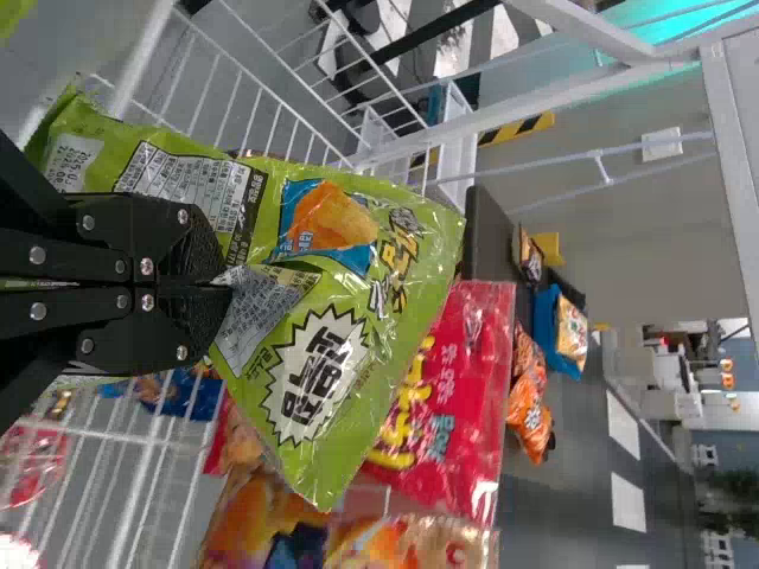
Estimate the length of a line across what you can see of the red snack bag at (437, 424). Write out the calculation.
Actual span ≈ 16.4 cm
Edge pixels: (426, 505), (458, 283)
Span in the image = √((458 − 426)² + (505 − 283)²) = 224 px
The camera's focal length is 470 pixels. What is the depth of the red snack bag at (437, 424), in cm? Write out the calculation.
Distance = focal length × actual span / span in the image = 470 × 16.4 / 224 = 34.4 cm
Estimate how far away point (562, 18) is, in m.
0.352
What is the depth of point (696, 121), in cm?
156.0
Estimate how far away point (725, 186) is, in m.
0.305
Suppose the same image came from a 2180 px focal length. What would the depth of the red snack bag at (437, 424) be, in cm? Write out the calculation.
Distance = focal length × actual span / span in the image = 2180 × 16.4 / 224 = 159.6 cm
